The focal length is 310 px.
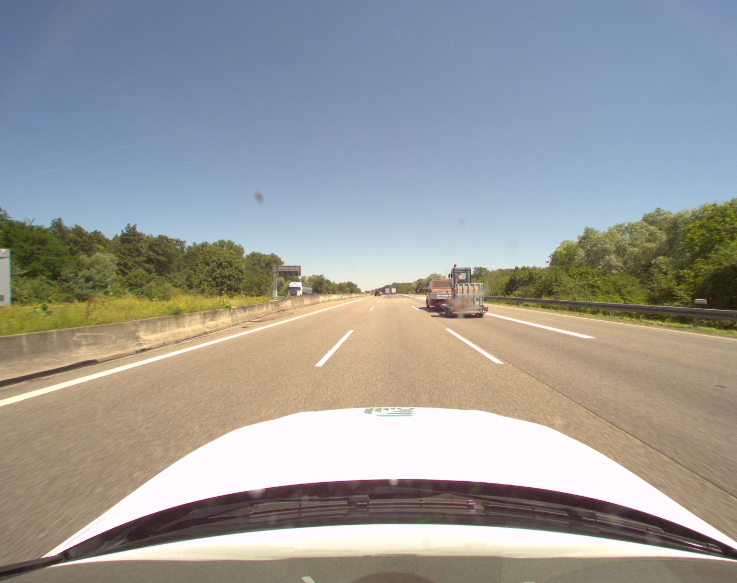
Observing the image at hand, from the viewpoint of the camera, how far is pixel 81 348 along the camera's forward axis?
7330 mm

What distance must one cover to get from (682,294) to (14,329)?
73.5 ft

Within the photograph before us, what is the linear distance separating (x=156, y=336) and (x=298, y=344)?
4.27m

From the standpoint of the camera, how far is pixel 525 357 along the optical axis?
6.73 m

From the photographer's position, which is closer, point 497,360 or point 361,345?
point 497,360

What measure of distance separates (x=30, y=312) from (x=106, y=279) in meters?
38.3

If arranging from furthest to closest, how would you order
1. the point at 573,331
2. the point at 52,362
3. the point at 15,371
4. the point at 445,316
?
the point at 445,316 > the point at 573,331 > the point at 52,362 > the point at 15,371

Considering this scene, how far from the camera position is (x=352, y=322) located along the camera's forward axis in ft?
51.0

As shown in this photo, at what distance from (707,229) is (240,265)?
66295 mm

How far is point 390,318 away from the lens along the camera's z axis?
1694 centimetres

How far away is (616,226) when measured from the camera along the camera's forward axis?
5101 cm

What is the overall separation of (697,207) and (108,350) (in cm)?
4991

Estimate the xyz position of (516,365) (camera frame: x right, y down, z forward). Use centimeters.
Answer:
(294, 144, 604)

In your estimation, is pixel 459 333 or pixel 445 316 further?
pixel 445 316

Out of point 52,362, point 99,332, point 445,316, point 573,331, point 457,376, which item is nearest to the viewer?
point 457,376

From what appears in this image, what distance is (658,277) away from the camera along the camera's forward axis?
46.2ft

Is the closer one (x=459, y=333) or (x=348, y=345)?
(x=348, y=345)

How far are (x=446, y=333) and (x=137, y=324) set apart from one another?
9.22m

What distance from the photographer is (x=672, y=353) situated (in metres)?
6.76

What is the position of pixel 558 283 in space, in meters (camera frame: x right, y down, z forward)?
(16.69, -0.71, 26.50)

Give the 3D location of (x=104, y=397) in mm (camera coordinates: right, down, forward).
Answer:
(-3825, 1526, 4814)

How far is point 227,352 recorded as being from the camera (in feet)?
27.0

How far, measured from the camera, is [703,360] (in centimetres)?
608
